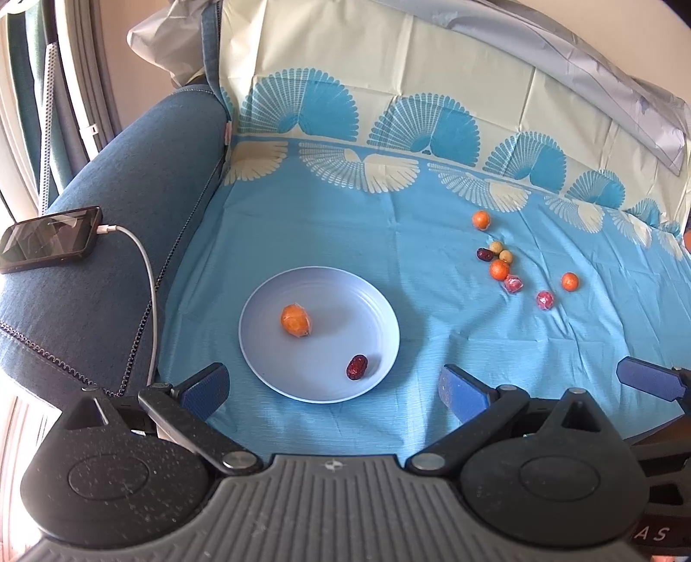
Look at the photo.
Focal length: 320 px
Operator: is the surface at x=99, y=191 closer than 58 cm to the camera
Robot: Yes
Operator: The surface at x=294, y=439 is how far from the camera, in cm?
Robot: 31.9
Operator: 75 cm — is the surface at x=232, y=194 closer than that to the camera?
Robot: Yes
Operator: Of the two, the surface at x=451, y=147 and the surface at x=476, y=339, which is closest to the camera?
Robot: surface at x=476, y=339
